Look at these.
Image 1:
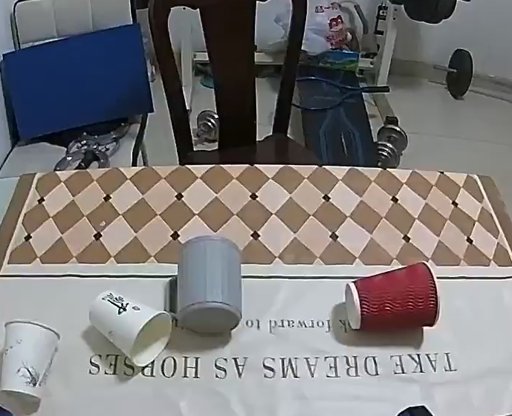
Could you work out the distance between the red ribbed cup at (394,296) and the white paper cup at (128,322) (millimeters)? Best guess: 319 mm.
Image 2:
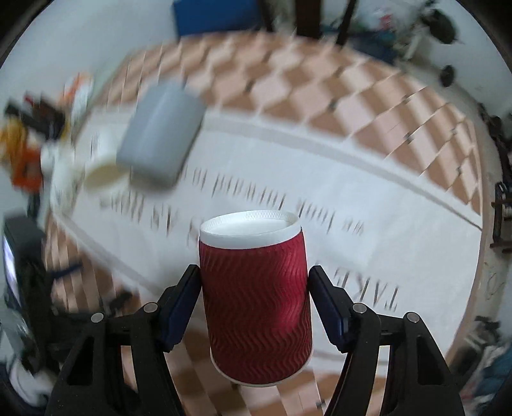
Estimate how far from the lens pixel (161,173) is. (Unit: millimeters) Maybe 177 mm.
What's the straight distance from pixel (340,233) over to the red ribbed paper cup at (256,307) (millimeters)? About 135 mm apart.
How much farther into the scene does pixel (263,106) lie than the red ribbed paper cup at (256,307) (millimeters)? Looks like 140 mm.
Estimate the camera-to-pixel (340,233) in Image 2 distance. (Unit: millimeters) Close to 186 mm.
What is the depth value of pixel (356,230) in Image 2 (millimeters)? 184 mm or so.
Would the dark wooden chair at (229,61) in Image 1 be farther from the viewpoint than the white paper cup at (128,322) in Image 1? yes
